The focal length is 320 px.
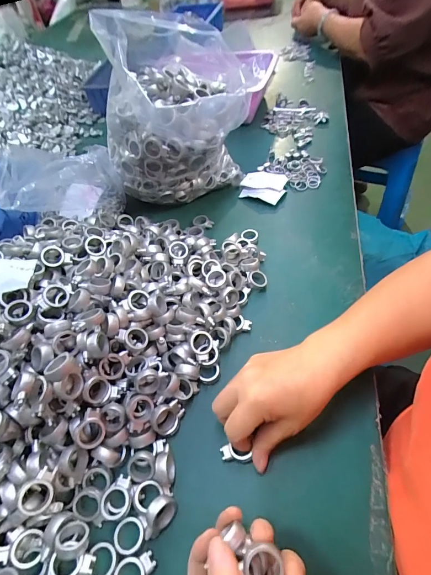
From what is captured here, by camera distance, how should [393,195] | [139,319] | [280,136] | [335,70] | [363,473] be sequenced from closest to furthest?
[363,473] → [139,319] → [280,136] → [335,70] → [393,195]

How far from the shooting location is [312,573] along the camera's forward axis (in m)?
0.238

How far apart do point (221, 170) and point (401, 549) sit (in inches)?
20.66

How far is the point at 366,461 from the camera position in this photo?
0.936ft

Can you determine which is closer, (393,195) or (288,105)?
(288,105)

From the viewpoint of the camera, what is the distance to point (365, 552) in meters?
0.245

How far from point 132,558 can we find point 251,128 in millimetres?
687

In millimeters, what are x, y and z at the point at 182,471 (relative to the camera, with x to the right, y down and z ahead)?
(-31, 175, 297)

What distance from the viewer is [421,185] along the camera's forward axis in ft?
5.206

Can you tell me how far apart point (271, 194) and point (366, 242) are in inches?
10.33

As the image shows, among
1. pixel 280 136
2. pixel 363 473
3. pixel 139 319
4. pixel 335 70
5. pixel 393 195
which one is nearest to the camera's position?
pixel 363 473

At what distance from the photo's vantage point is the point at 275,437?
10.95 inches

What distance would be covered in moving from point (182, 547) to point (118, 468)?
89mm

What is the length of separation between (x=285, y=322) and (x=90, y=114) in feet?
2.603

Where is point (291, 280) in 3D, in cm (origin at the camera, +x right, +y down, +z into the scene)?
(10.2, -0.9, 42.7)

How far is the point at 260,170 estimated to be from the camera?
57.2 cm

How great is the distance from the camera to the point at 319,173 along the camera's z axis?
0.542 metres

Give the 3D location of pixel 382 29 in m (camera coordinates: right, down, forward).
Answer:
(0.331, -0.509, 0.636)

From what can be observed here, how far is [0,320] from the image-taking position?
1.032 ft

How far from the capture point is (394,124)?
86.3 centimetres

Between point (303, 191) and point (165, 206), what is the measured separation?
24.0 centimetres

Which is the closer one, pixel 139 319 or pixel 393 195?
pixel 139 319

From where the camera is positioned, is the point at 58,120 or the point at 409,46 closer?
the point at 409,46
